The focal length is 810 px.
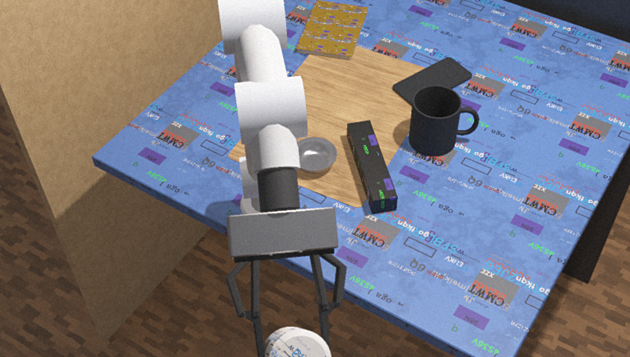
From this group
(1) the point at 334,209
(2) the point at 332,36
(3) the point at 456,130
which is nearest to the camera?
(1) the point at 334,209

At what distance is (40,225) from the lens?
2.515 metres

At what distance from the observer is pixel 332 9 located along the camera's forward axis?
1805 mm

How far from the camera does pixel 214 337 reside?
2.240 m

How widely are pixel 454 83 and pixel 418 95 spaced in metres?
0.172

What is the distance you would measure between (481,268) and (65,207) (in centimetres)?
98.8

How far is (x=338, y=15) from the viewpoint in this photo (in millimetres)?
1791

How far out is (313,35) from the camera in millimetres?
1746

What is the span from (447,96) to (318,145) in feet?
0.846

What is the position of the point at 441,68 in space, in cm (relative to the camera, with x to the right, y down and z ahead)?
(26.2, -22.6, 166.9)

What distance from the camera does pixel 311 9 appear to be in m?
1.824

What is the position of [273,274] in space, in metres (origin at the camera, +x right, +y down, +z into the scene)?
(-0.124, 0.284, 2.378)

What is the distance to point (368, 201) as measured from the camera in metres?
1.441

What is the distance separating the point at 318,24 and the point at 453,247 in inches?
25.30

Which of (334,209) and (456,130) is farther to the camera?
(456,130)

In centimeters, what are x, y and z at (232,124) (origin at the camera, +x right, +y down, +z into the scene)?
(-16.2, -10.7, 158.4)

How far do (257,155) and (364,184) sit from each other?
0.560 meters

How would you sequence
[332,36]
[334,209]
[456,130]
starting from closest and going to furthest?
[334,209]
[456,130]
[332,36]

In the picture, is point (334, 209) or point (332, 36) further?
point (332, 36)

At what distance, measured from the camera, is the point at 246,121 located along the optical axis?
2.945ft

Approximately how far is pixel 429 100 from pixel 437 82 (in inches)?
5.12

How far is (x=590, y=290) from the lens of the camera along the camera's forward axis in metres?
2.324
